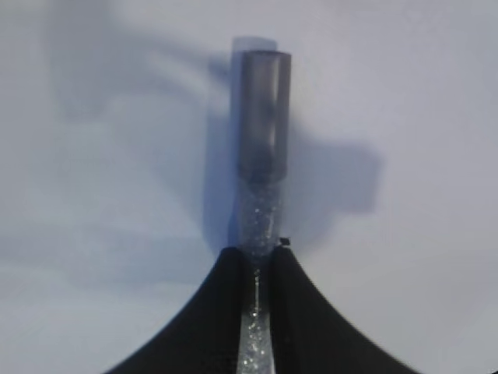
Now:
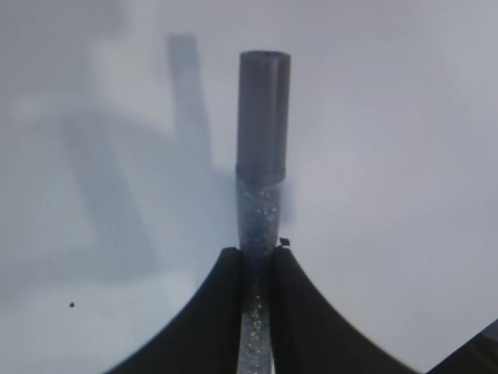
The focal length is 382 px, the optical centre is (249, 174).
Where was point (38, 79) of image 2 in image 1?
out of view
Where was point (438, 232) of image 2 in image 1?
[452, 290]
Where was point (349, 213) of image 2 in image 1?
[341, 273]
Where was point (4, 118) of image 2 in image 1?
out of view
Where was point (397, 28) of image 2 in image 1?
[452, 18]
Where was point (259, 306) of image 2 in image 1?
moved
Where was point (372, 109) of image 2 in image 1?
[392, 143]
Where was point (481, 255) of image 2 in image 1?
out of view
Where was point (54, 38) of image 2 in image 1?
out of view
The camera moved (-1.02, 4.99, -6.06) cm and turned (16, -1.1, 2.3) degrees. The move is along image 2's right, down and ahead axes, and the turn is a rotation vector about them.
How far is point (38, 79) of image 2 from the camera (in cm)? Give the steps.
In image 1: out of view, so can't triangulate
Estimated depth ~ 15.4 cm
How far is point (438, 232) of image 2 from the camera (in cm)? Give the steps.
In image 1: (452, 290)
Lens distortion: small
Corrected for the turn = (452, 290) rotated by (-16, 1.1, -2.3) degrees = (498, 413)
Shift in y = 413 - 232 = 181 px
Pixels from centre = 413 - 174 = 239 px
Depth = (focal length * move down - pixels from centre * move ahead) / shift = (382 * 4.99 - 239 * (-6.06)) / 181 = (1906.18 - (-1448.34)) / 181 = 3354.52 / 181 = 18.5 cm
